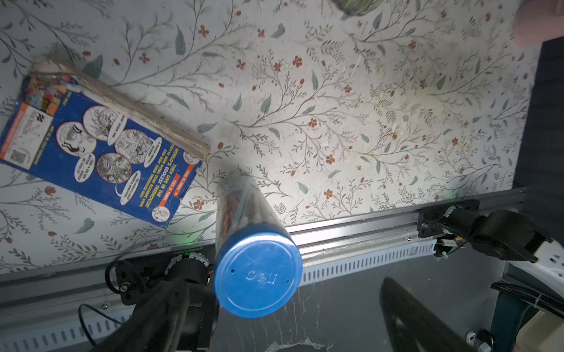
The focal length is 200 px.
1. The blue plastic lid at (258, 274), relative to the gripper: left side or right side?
left
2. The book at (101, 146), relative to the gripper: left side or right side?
left
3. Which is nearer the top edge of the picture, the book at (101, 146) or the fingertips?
the book at (101, 146)
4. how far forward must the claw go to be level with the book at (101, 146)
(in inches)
6.7 inches
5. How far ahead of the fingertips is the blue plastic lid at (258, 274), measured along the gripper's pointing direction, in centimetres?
3.2 centimetres
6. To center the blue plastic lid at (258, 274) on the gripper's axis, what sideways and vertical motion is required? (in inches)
left 0.7 inches, down 1.3 inches
